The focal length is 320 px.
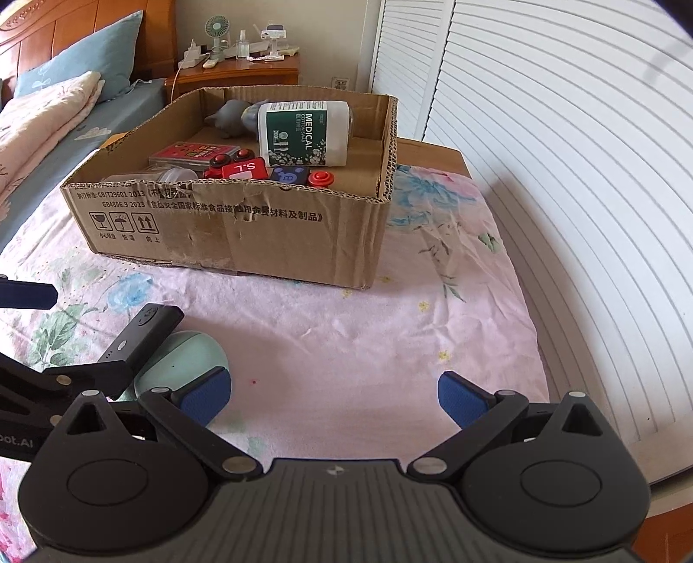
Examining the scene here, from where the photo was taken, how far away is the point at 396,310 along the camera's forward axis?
0.717 ft

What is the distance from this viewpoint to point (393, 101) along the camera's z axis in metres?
0.306

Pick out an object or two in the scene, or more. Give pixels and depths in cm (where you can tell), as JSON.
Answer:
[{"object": "bed", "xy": [56, 117]}, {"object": "open cardboard box", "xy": [243, 225], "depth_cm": 18.8}, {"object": "pink floral cloth", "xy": [347, 325], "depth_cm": 20.9}]

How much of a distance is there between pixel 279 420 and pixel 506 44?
1.879ft

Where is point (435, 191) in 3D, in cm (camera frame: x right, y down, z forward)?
(10.5, -11.2, 31.6)

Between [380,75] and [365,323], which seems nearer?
[365,323]

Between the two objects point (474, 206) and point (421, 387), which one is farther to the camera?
point (474, 206)

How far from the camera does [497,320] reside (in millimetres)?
215

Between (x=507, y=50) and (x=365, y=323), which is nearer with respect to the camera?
(x=365, y=323)

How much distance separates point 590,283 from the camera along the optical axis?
27.9 centimetres

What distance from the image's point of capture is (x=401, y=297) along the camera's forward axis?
0.225 meters

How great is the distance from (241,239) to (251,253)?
1.2 centimetres

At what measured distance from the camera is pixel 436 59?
21.86 inches

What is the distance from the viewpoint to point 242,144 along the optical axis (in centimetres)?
33.2

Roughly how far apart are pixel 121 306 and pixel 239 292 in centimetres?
9.5

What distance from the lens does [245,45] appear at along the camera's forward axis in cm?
92.8

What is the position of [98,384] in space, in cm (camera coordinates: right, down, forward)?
(-11.1, 4.1, 11.7)

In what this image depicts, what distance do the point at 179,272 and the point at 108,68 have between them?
1.138 metres
